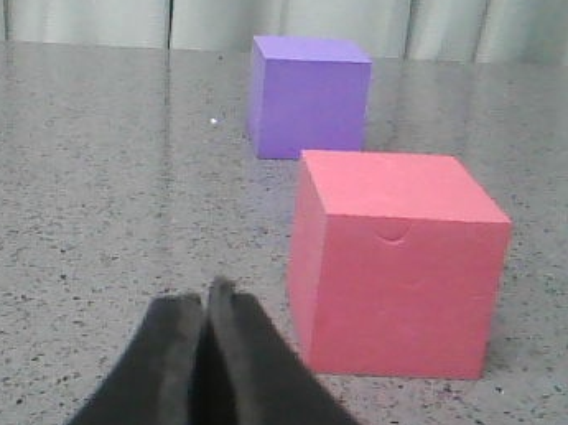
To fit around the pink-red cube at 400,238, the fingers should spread 0.076 meters.
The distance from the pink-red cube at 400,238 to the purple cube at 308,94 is 0.209 meters.
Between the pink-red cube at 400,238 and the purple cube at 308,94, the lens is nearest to the pink-red cube.
